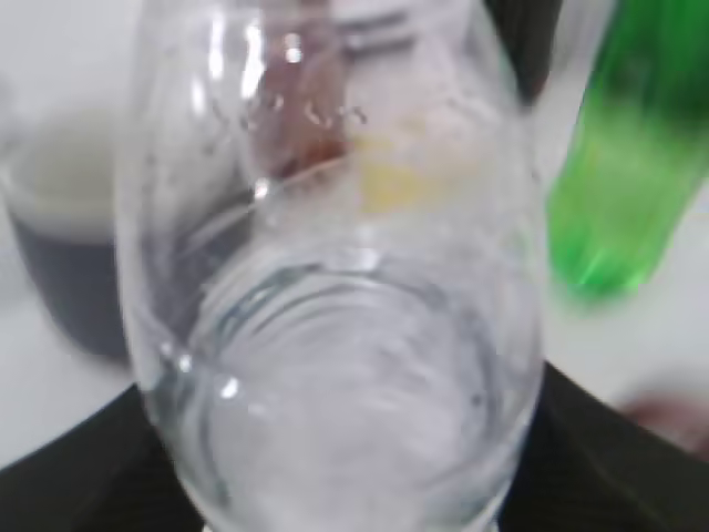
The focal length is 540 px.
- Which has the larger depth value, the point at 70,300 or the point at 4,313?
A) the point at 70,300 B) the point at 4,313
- B)
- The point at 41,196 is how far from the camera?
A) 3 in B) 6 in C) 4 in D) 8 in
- D)
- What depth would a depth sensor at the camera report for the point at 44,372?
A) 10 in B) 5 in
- A)
